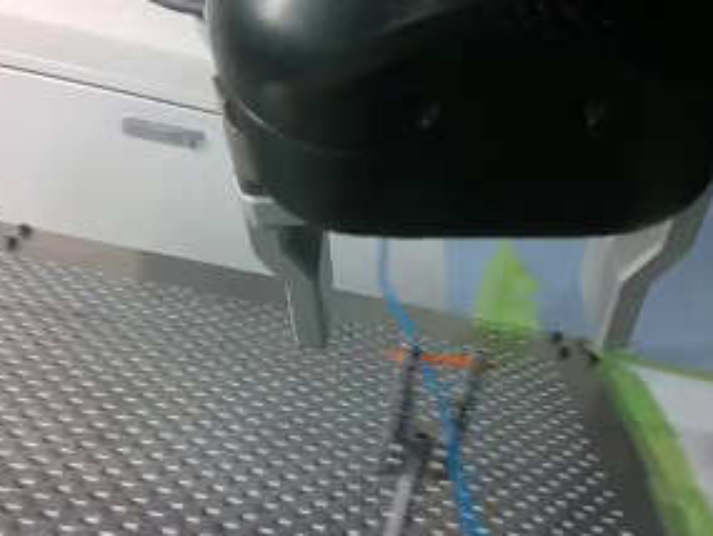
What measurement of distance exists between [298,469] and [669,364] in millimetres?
449

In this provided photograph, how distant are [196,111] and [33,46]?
24.6 cm

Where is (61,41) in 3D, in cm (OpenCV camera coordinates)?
(-43.8, -33.6, 118.4)

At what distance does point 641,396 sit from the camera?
25.88 inches

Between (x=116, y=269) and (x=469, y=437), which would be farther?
(x=116, y=269)

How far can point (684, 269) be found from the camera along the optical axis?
3.081 ft

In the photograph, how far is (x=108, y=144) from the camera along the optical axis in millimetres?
1134

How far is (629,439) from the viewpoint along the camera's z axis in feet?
1.928

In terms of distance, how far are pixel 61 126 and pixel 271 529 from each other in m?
0.866

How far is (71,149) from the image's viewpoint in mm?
1137

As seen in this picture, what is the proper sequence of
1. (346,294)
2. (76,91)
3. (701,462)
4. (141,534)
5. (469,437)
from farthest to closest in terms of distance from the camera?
(76,91)
(346,294)
(701,462)
(469,437)
(141,534)

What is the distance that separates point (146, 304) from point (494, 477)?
0.310m

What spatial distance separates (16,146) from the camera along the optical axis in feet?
3.729

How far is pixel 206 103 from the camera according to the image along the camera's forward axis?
43.78 inches

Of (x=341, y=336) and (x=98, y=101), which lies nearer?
(x=341, y=336)

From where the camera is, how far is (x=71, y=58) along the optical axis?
112.2cm

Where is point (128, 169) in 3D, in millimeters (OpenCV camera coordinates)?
(-332, -144, 1146)
